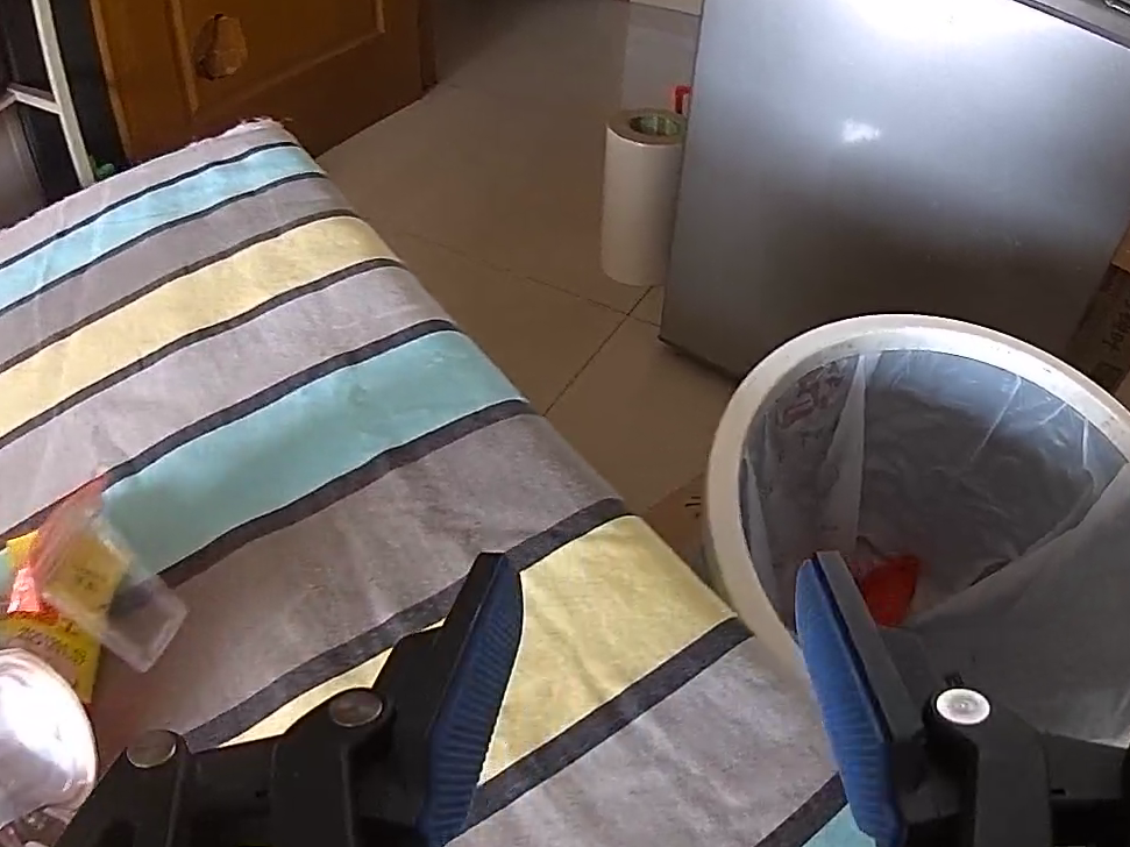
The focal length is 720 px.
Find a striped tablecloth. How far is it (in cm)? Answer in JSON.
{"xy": [243, 384], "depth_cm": 22.7}
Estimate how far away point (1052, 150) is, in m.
0.58
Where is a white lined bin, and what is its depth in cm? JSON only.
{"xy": [726, 465], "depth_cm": 27.7}
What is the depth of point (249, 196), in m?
0.32
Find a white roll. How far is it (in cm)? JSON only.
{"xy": [639, 198], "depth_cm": 100.8}
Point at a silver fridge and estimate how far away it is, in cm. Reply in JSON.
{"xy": [965, 35], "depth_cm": 54.9}
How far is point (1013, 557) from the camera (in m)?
0.39
